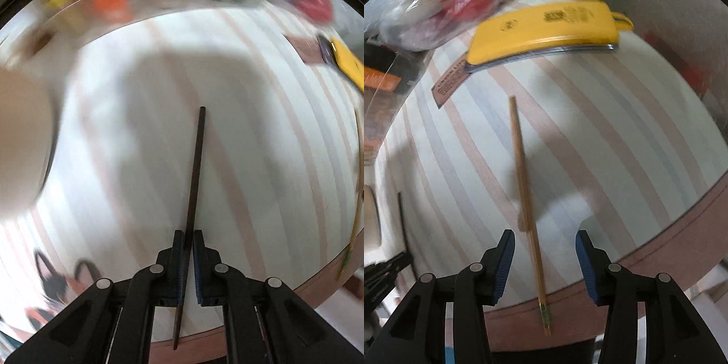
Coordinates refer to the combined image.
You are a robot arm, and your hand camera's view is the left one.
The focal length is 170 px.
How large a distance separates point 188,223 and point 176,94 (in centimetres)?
10.7

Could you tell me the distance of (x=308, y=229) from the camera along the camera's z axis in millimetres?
130

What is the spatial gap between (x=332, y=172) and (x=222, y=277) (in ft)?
0.541

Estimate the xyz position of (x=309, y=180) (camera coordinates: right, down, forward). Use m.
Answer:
(0.120, -0.003, 0.130)

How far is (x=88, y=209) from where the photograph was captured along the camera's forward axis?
0.131 meters

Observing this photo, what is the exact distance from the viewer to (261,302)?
0.052 metres

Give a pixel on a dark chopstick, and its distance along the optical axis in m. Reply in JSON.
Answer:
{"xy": [195, 182], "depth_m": 0.131}

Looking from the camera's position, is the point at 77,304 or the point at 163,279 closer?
the point at 77,304

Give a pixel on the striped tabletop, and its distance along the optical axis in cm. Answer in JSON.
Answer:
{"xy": [255, 140], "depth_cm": 13.1}

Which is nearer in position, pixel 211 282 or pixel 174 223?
pixel 211 282

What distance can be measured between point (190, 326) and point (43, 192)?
207 millimetres

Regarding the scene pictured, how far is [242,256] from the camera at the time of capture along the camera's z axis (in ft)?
0.429

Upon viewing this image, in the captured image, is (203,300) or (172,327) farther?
(172,327)

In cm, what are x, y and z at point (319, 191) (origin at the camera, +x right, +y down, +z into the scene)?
(13.6, 0.7, 13.0)

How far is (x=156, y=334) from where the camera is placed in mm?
134

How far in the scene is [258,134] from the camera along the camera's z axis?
0.429ft

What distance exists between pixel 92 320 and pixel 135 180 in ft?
0.343

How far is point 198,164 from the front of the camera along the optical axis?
13.1 centimetres

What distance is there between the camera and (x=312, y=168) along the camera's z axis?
0.427 ft
